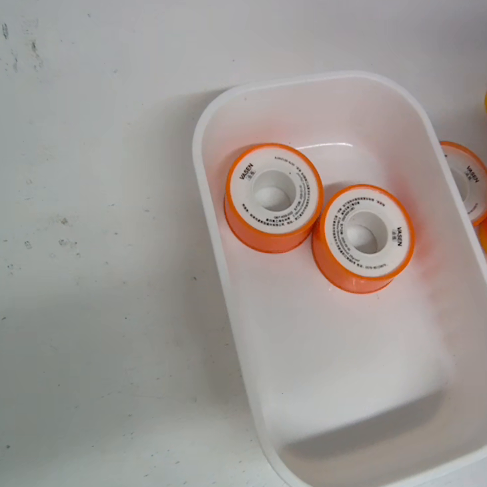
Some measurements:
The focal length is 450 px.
Q: If you cut the picture in two and binned the half without the part of the white storage box near (x=383, y=387), which half, left or right, did you bin?
A: left
Q: If the photo were rotated 180 degrees, which side would the white storage box near (x=383, y=387) end up on, left or right?
A: left
